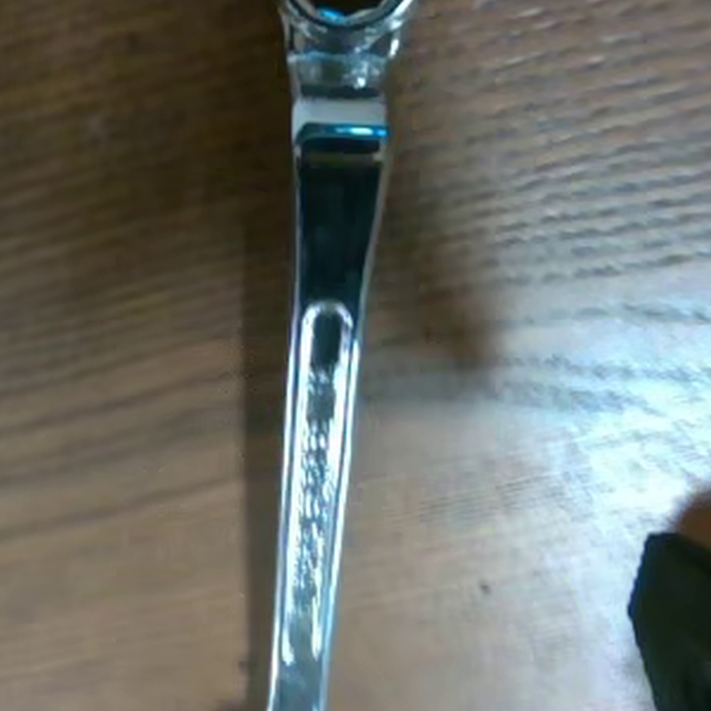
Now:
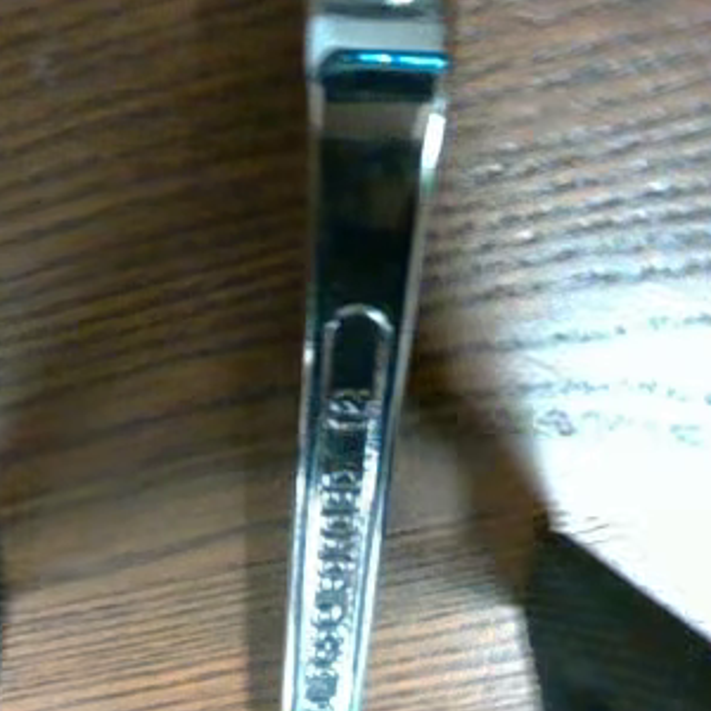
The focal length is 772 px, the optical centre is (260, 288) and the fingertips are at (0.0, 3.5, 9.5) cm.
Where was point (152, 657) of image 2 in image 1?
[176, 578]
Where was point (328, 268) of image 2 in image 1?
[307, 277]
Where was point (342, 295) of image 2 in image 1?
[319, 295]
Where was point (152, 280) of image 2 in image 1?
[177, 283]
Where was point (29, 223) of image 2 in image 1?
[82, 242]
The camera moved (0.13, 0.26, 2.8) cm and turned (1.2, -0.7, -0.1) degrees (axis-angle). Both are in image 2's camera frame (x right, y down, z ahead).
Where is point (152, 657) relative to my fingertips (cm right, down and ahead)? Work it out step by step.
In image 1: (176, 578)
Lens distortion: small
With the camera's turn undone = (176, 578) rotated by (-1.2, 0.7, 0.1) degrees = (184, 596)
Disparity in y = 596 - 657 = -61 px
Pixels from centre = 596 - 288 = 308 px
Depth = (focal length * move down - pixels from centre * move ahead) / disparity = (772 * 0.26 - 308 * 2.8) / (-61) = (200.72 - 862.4) / (-61) = -661.68 / (-61) = 10.8 cm
Right of the camera = (x - centre x) * depth / focal length = (152 - 260) * 10.8 / 772 = -1.5 cm
Down from the camera = (y - centre y) * depth / focal length = (657 - 288) * 10.8 / 772 = 5.2 cm
Offset = (right, down, depth) - fingertips = (-1.5, 5.2, 10.8) - (0.0, 3.5, 9.5) = (-1.5, 1.7, 1.3) cm
Between the fingers? no
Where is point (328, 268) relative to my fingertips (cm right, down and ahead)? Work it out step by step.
In image 1: (307, 277)
Lens distortion: small
With the camera's turn undone = (307, 277) rotated by (-1.2, 0.7, 0.1) degrees = (316, 293)
Disparity in y = 293 - 268 = 25 px
Pixels from centre = 293 - 288 = 5 px
Depth = (focal length * move down - pixels from centre * move ahead) / disparity = (772 * 0.26 - 5 * 2.8) / 25 = (200.72 - 14) / 25 = 186.72 / 25 = 7.5 cm
Right of the camera = (x - centre x) * depth / focal length = (328 - 260) * 7.5 / 772 = 0.7 cm
Down from the camera = (y - centre y) * depth / focal length = (268 - 288) * 7.5 / 772 = -0.2 cm
Offset = (right, down, depth) - fingertips = (0.7, -0.2, 7.5) - (0.0, 3.5, 9.5) = (0.7, -3.7, -2.0) cm
Between the fingers? no
